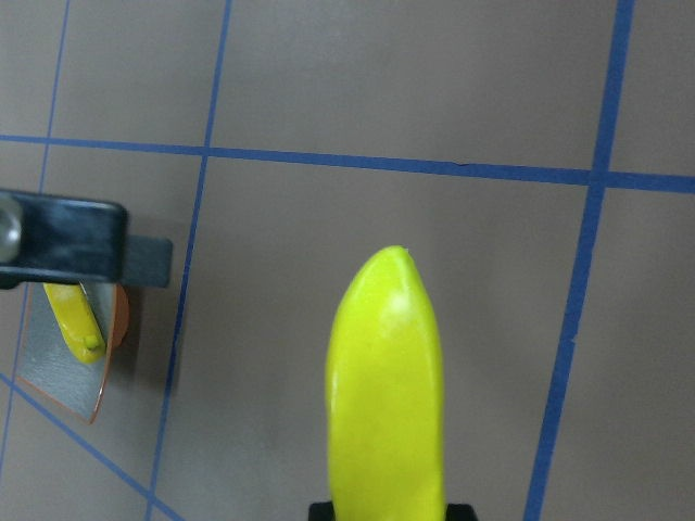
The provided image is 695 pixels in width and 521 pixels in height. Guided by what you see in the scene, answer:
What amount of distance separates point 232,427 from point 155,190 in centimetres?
29.7

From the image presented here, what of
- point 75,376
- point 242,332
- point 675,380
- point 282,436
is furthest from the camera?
point 75,376

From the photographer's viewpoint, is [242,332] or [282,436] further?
[242,332]

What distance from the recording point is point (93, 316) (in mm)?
591

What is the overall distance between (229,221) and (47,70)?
1.748 ft

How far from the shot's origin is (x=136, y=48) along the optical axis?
0.65 m

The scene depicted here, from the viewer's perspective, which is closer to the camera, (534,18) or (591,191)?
(591,191)

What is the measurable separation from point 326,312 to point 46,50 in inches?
28.23

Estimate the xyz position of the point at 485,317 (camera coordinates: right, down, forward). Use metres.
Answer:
(0.099, 0.042, 0.357)

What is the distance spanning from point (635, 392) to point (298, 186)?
0.32 metres

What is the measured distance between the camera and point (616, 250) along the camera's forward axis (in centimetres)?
31.2

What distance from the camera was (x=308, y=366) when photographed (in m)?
0.45

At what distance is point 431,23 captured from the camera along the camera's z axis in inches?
15.65

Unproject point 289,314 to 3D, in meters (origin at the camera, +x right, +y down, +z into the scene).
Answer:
(-0.055, 0.052, 0.468)

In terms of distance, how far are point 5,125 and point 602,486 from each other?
41.03 inches

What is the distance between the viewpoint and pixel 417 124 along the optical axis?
400 mm

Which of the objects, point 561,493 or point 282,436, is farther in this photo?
point 282,436

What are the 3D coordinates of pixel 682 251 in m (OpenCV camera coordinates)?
(0.195, -0.004, 0.291)

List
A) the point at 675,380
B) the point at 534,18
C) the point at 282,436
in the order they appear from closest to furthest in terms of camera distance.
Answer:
the point at 675,380
the point at 534,18
the point at 282,436

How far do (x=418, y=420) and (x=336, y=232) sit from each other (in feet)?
1.04

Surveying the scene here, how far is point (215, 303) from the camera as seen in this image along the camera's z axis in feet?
1.74

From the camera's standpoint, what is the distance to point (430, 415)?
13.4cm

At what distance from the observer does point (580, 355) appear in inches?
12.59
